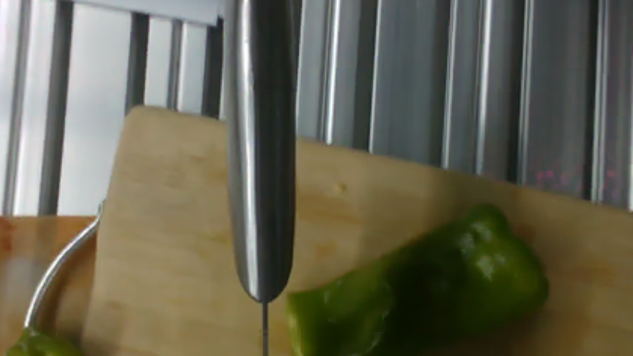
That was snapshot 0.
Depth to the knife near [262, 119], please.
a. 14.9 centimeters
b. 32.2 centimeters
a
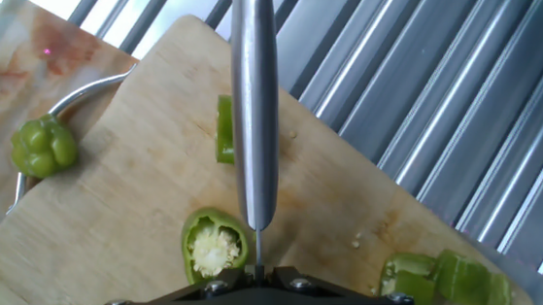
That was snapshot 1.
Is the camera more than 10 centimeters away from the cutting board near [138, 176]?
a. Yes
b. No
a
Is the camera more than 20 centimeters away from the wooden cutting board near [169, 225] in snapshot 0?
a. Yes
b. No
a
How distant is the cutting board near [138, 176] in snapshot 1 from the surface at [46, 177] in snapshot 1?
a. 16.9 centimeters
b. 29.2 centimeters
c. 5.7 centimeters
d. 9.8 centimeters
c
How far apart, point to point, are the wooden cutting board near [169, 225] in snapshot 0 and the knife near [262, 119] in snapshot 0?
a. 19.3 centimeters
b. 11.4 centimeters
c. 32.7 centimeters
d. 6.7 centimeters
a
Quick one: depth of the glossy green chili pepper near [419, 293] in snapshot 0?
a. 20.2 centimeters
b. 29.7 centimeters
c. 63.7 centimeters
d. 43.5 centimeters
b
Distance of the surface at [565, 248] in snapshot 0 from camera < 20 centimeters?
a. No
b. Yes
a
